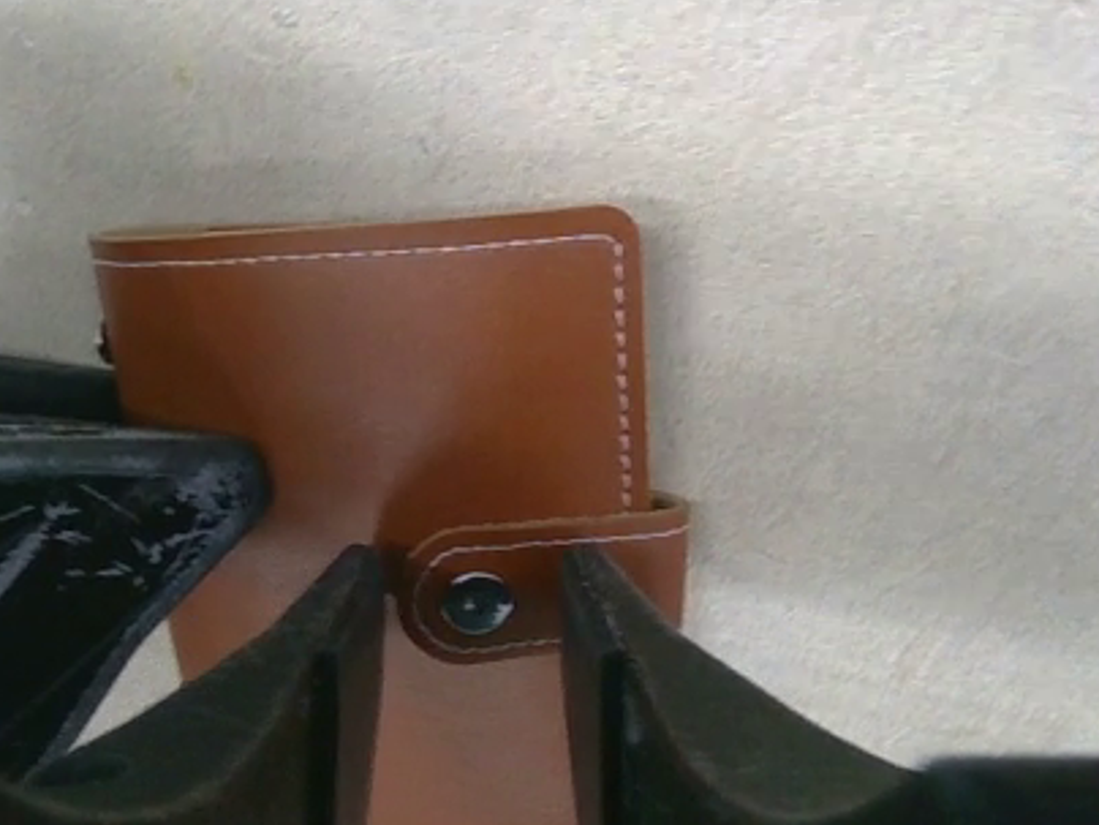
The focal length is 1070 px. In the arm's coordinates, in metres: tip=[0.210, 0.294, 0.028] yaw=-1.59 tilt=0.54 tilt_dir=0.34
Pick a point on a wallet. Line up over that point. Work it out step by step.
Wallet: at (433, 379)
Going straight down, the gripper lands at: (469, 569)
Gap right in the picture ~ -0.005 m
Gap up in the picture ~ 0.026 m
Picture right, in the arm's axes = (cos(yaw), sin(yaw)) = (cos(-1.59), sin(-1.59)) = (-0.019, -1.000)
Picture up, in the arm's axes = (-sin(yaw), cos(yaw)) = (1.000, -0.019)
Move = gap right * picture right + gap up * picture up = -0.005 * (-0.019, -1.000) + 0.026 * (1.000, -0.019) = (0.026, 0.005) m
New position = tip + move = (0.210, 0.294) + (0.026, 0.005) = (0.236, 0.299) m
Distance to move = sqrt(0.026**2 + 0.005**2) = 0.026 m
Already lined up (within 0.02 m)? 0.026 >= 0.02, so no
